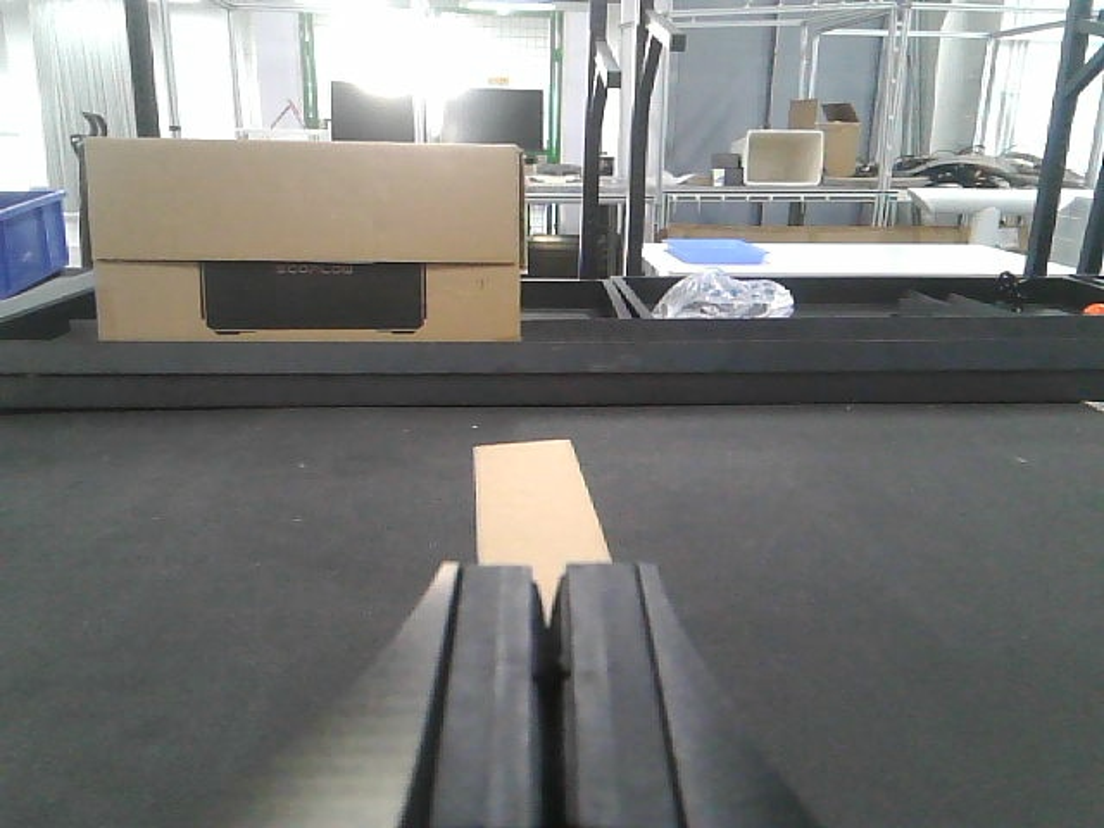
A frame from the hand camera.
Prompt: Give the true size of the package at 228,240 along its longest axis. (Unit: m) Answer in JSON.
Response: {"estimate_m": 0.47}

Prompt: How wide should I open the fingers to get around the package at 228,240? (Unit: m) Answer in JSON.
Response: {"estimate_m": 0.22}

